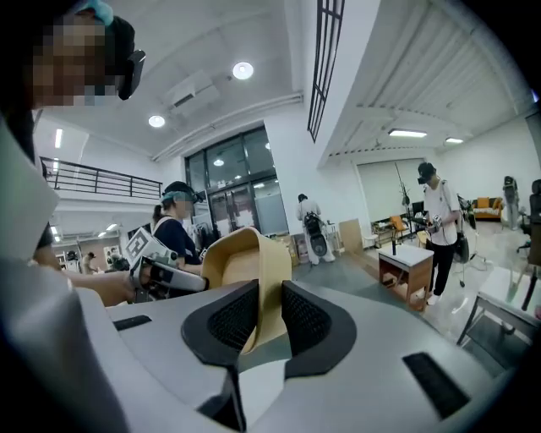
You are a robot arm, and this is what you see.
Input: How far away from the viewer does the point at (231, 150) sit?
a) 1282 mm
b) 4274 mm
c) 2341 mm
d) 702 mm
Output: b) 4274 mm
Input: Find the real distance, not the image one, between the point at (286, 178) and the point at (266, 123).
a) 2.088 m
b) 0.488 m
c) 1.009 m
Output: a) 2.088 m
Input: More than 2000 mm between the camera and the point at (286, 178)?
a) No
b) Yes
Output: b) Yes
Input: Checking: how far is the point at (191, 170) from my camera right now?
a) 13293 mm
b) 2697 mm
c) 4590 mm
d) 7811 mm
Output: c) 4590 mm
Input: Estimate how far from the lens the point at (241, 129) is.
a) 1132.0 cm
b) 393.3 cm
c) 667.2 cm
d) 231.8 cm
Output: b) 393.3 cm
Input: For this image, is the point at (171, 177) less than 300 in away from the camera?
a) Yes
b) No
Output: a) Yes
